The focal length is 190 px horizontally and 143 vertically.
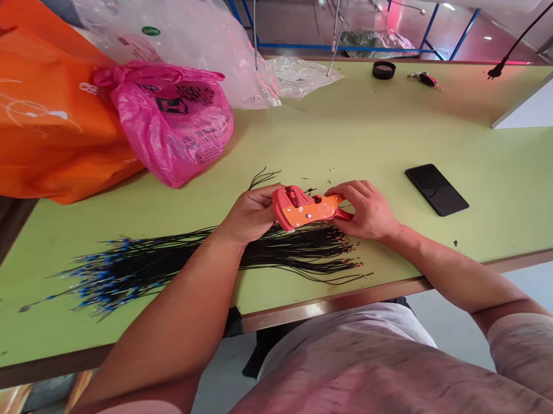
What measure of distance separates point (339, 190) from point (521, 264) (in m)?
0.411

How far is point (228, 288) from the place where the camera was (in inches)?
12.44

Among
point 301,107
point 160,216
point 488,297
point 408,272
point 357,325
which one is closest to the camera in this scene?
point 488,297

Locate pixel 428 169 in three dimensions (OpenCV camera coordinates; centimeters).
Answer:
(33.3, -11.8, 34.0)

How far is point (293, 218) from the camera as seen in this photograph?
24.0 cm

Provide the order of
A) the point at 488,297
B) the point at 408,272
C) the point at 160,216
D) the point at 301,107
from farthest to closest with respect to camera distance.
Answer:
the point at 160,216 > the point at 301,107 > the point at 408,272 > the point at 488,297

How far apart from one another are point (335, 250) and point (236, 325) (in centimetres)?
19.4

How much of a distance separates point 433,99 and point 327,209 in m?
0.651

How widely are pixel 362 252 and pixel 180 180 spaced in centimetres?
38.4

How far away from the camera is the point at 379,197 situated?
26.4 cm

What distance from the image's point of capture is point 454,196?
0.299 meters

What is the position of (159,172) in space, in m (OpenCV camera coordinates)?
(-0.185, -0.079, 0.440)

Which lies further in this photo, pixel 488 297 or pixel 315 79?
pixel 315 79

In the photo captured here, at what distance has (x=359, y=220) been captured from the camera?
0.259 m

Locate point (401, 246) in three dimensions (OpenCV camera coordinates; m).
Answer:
(0.179, 0.083, 0.242)

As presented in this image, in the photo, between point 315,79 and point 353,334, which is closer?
point 353,334

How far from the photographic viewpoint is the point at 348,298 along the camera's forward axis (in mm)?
295

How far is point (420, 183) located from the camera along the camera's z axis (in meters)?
0.335

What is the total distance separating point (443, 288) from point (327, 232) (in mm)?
225

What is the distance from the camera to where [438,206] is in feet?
0.995

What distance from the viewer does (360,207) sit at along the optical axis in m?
0.254

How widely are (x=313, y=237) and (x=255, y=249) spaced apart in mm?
105

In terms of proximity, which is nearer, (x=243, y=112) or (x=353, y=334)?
(x=353, y=334)
